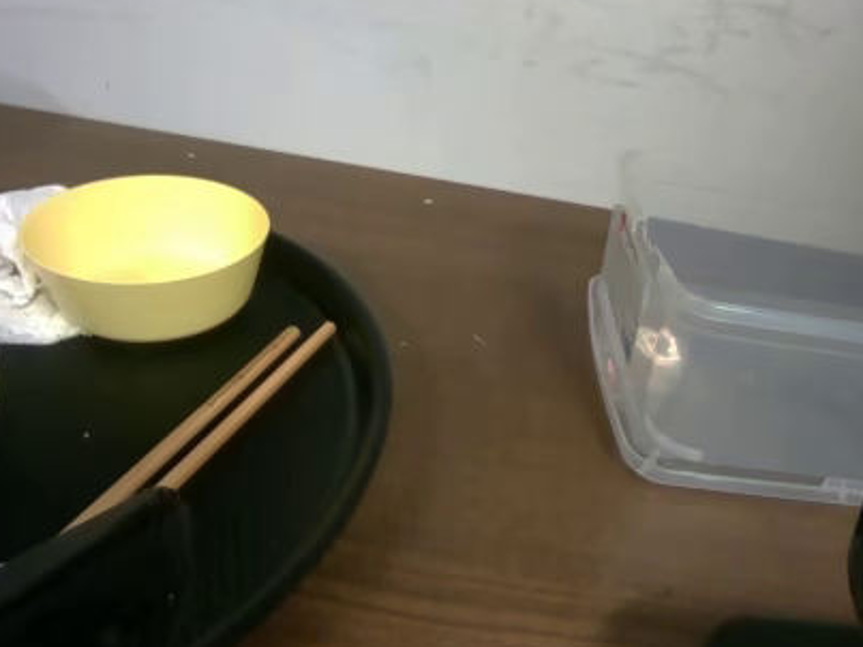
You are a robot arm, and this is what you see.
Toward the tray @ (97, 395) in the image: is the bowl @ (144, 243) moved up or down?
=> down
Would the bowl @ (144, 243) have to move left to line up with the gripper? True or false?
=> False.
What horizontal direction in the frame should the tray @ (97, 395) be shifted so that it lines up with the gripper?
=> right
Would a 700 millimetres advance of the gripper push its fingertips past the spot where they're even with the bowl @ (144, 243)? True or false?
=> True.
